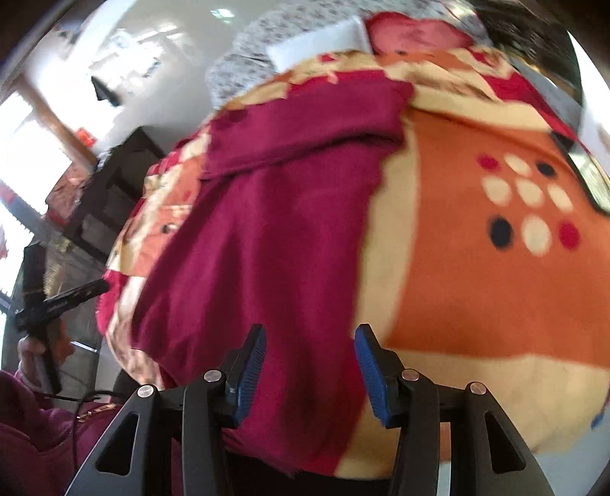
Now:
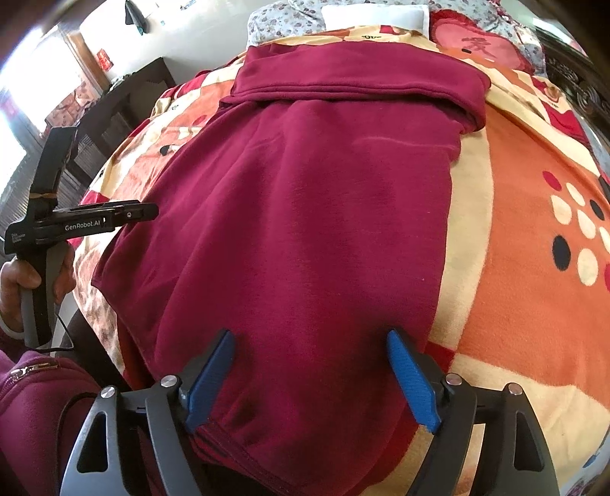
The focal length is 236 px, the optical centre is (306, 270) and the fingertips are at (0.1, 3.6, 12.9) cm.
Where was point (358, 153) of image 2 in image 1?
[301, 210]
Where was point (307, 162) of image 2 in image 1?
[266, 228]
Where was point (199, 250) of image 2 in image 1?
[206, 309]
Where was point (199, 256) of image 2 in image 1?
[207, 312]
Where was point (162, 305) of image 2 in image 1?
[188, 349]
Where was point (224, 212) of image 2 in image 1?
[216, 280]
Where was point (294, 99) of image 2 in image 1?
[252, 169]
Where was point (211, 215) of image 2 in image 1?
[207, 284]
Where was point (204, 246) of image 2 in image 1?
[209, 305]
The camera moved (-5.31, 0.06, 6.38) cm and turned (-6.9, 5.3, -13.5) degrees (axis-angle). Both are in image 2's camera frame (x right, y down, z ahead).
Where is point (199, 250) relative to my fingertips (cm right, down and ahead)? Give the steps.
Same point in image 1: (206, 309)
Lens distortion: too large to triangulate
Depth by eye ~ 14.3 cm
Right of the camera ~ -7.1 cm
Down from the camera ~ -1.3 cm
Offset = (right, down, depth) - fingertips = (-7.1, -1.3, 14.3) - (0.1, 3.6, 12.9) = (-7.2, -4.9, 1.4) cm
If I closed now, would that point be between the fingertips? no
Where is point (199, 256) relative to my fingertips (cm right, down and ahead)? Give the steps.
Same point in image 1: (207, 312)
Lens distortion: too large to triangulate
Depth by eye ~ 14.1 cm
Right of the camera ~ -7.0 cm
Down from the camera ~ -0.9 cm
Offset = (right, down, depth) - fingertips = (-7.0, -0.9, 14.1) - (0.1, 3.6, 12.9) = (-7.1, -4.5, 1.2) cm
If I closed now, would that point be between the fingertips? no
